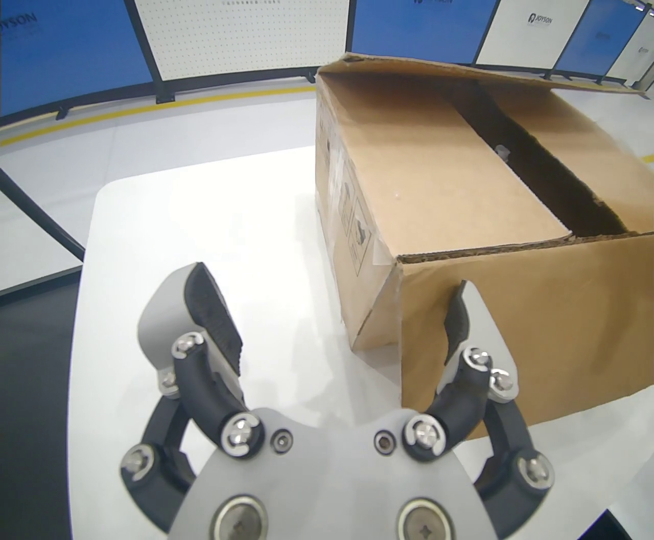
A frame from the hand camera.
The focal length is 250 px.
Input: distance the box seen at (435, 169) and point (200, 113)
I need it in centimeters. No need to be exact.
Output: Straight line: 214 cm.
Input: Quick one: depth of the box seen at (435, 169) in centimeters? No need to be exact.
Output: About 15 cm from the camera.
Input: In terms of distance from the camera, by what margin does point (165, 163) exceed point (333, 223) in centimeters? No need to be exact.
Output: Point (165, 163) is 113 cm farther back.
Input: Depth reading at point (340, 17) in centimeters? No need to be exact.
Output: Around 178 cm.
Input: Which is farther from the spot the photo was taken from, point (365, 287) or point (200, 313)?
Output: I think point (365, 287).
Input: what is distance of point (378, 165) to the camera
I need it in centimeters. No need to be exact.
Output: Maybe 15 cm.
Input: How much distance separates the camera from point (200, 113) in centimeters? No need to be exact.
Output: It's roughly 170 cm from the lens.
Input: How far off is point (340, 17) from point (165, 163) in centimeters? No need to be exact.
Output: Just about 173 cm.
